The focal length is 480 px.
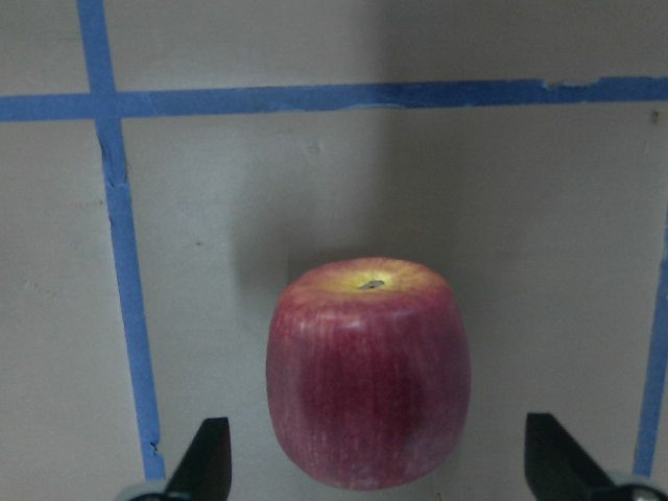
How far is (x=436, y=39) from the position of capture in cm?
18.9

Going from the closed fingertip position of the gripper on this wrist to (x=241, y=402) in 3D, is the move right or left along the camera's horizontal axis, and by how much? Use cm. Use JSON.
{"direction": "left", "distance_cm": 5.7}

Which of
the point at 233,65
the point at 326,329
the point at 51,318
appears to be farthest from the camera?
the point at 51,318

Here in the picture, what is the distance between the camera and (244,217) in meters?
0.204

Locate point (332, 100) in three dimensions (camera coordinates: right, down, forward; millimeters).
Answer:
(-2, -61, 193)

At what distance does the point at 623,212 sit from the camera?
20.9cm

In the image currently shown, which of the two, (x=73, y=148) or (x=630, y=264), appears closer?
(x=73, y=148)

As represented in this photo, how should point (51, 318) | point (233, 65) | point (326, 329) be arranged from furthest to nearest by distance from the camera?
point (51, 318) > point (233, 65) > point (326, 329)

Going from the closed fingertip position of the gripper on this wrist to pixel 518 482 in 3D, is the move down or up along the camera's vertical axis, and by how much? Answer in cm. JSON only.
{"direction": "down", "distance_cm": 5.8}

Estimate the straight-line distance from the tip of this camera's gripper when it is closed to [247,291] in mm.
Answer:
83

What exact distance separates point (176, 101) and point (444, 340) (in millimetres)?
136

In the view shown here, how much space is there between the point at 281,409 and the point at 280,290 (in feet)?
0.199

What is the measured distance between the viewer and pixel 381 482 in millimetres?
155

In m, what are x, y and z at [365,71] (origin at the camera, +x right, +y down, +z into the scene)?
(0.011, -0.071, 0.191)

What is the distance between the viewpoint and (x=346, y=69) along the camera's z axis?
0.190 meters

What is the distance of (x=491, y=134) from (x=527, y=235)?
1.85 inches

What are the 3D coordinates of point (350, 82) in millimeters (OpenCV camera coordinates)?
(5, -67, 192)

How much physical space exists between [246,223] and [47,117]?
0.288ft

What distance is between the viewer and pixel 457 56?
191 mm

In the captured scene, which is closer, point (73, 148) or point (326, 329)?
point (326, 329)

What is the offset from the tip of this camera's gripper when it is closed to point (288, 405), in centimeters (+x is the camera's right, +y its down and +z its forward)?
(-2.8, -0.6, 0.1)

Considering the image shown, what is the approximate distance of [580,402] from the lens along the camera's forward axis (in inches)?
9.15

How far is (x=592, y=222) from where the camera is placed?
0.210m

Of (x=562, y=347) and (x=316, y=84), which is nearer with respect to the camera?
(x=316, y=84)

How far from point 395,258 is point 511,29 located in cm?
10.2

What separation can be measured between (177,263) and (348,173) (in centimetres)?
8.2

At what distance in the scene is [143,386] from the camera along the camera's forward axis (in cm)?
22.2
